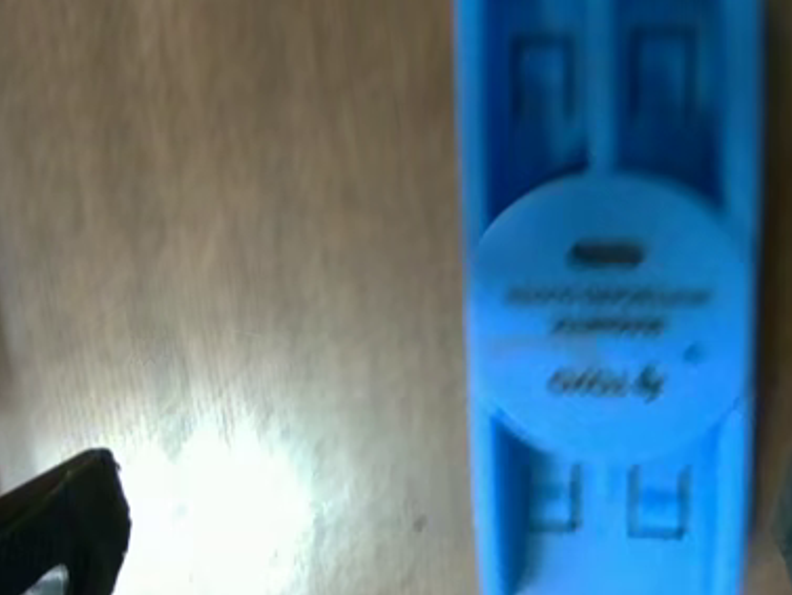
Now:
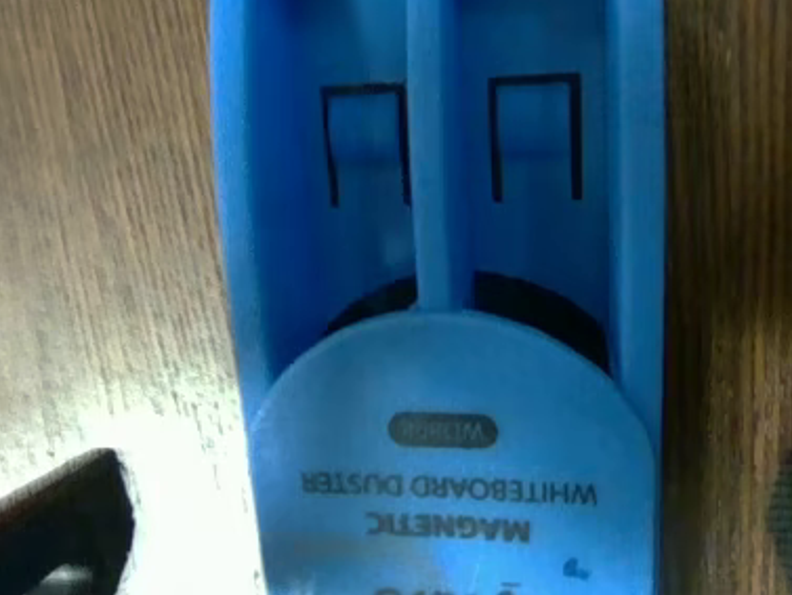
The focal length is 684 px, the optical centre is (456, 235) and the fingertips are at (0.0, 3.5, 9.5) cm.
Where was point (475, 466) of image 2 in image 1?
[628, 279]
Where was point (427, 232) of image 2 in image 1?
[597, 121]
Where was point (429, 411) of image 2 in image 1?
[598, 239]
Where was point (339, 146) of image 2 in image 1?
[524, 77]
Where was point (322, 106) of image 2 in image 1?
[513, 51]
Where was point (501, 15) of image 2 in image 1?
out of view
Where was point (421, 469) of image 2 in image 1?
[590, 283]
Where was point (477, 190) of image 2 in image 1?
[623, 103]
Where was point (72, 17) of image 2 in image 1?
out of view
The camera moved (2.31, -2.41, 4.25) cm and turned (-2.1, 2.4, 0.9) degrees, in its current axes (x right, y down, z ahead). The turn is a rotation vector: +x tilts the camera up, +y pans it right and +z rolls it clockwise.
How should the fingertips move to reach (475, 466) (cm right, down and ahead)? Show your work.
Same point in image 1: (628, 279)
Lens distortion: small
Without the rotation = (628, 279) rotated by (2.1, -2.4, -0.9) degrees = (598, 251)
Disparity in y = 251 − 466 = -215 px
Pixels from centre = 251 − 235 = 16 px
Depth = (focal length × move down − pixels from centre × move ahead) / disparity = (684 × (-2.41) − 16 × 4.25) / (-215) = (-1648.44 − 68) / (-215) = -1716.44 / (-215) = 8.0 cm
Right of the camera = (x − centre x) × depth / focal length = (475 − 456) × 8.0 / 684 = 0.2 cm
Down from the camera = (y − centre y) × depth / focal length = (466 − 235) × 8.0 / 684 = 2.7 cm
Offset = (right, down, depth) − fingertips = (0.2, 2.7, 8.0) − (0.0, 3.5, 9.5) = (0.2, -0.8, -1.5) cm
Would the fingertips close on that exact spot? maybe
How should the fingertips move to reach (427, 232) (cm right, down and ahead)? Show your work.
Same point in image 1: (597, 121)
Lens distortion: small
Without the rotation = (597, 121) rotated by (2.1, -2.4, -0.9) degrees = (566, 94)
Disparity in x = 566 − 427 = 139 px
Pixels from centre = 566 − 456 = 110 px
Depth = (focal length × move right − pixels from centre × move ahead) / disparity = (684 × 2.31 − 110 × 4.25) / 139 = (1580.04 − 467.5) / 139 = 1112.54 / 139 = 8.0 cm
Right of the camera = (x − centre x) × depth / focal length = (427 − 456) × 8.0 / 684 = -0.3 cm
Down from the camera = (y − centre y) × depth / focal length = (232 − 235) × 8.0 / 684 = 0.0 cm
Offset = (right, down, depth) − fingertips = (-0.3, 0.0, 8.0) − (0.0, 3.5, 9.5) = (-0.3, -3.5, -1.5) cm
Would the fingertips close on that exact spot? no
